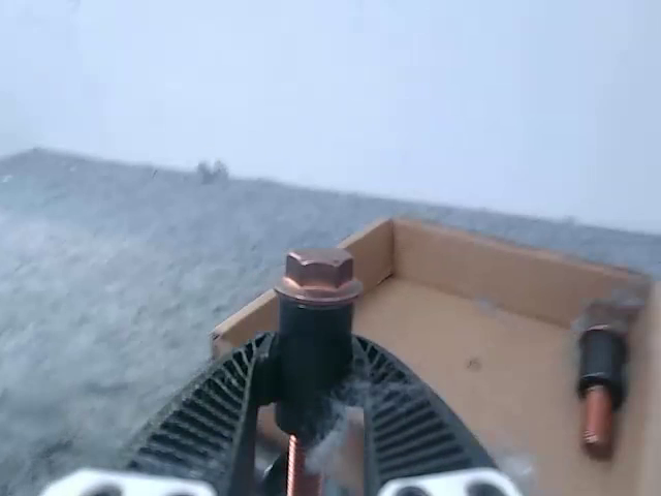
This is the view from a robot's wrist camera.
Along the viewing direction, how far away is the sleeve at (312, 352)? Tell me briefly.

The depth is 110 mm.

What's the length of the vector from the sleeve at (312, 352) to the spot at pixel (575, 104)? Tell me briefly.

About 341 mm apart.

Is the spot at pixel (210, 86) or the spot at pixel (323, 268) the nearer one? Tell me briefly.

Looks like the spot at pixel (323, 268).

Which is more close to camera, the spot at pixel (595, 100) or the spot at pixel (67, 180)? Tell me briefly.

Looks like the spot at pixel (595, 100).

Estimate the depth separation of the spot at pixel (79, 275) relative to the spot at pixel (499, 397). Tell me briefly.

108 mm farther.

